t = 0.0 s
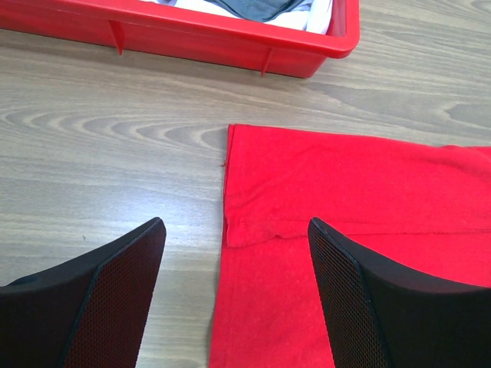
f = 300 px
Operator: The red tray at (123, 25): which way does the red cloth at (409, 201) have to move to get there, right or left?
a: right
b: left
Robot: b
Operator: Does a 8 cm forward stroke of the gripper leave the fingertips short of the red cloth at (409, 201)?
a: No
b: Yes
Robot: b
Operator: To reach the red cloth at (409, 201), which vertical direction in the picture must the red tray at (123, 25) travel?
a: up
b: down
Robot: b
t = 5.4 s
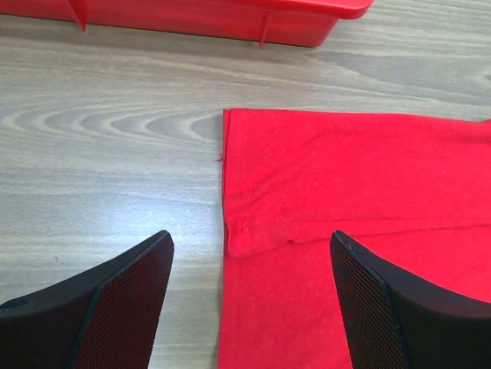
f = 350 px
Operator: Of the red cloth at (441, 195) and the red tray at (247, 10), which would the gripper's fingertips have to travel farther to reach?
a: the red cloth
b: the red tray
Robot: a
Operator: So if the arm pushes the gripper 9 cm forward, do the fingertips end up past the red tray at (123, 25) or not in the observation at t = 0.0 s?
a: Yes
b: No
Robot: b
